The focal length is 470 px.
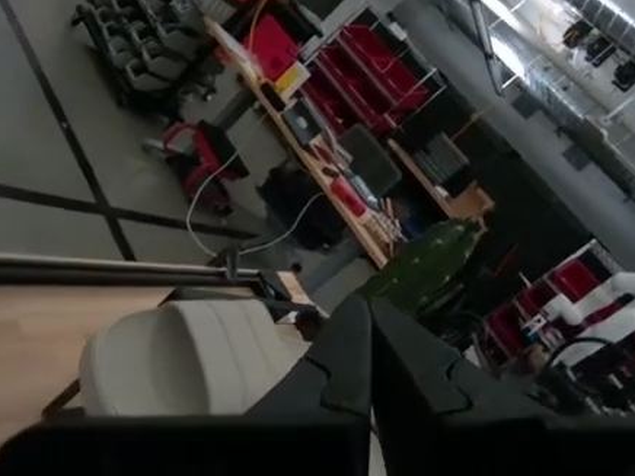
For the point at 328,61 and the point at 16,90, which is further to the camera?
the point at 328,61

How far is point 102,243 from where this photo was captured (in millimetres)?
2045

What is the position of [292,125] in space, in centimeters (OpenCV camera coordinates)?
(-13.0, -56.9, 240.5)

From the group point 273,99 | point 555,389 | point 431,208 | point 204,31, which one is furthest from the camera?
point 431,208

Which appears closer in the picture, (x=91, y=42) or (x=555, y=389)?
(x=555, y=389)

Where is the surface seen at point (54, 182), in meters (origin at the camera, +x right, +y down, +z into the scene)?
(-1.162, -0.244, 2.085)

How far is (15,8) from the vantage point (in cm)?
285.9

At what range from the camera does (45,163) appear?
2120 millimetres

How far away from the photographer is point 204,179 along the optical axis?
2.908 m

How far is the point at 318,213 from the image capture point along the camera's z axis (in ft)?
8.564

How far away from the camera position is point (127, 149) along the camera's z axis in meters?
2.767

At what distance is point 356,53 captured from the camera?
17.377ft

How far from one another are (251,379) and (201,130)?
9.505ft

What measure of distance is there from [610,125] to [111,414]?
15.168ft

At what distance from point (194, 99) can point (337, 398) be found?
12.901 feet

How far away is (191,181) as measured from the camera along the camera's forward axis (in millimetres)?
2920

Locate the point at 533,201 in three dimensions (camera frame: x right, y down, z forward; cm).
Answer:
(206.0, -34.6, 445.4)

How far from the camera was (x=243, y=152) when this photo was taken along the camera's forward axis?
3.328m

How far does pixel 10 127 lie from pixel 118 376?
2311 millimetres

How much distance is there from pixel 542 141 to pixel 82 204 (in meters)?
4.100

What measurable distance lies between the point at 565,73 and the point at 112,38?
3698mm

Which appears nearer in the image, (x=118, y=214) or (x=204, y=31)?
(x=118, y=214)

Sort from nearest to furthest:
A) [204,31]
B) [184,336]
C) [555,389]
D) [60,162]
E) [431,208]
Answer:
[184,336] → [555,389] → [60,162] → [204,31] → [431,208]
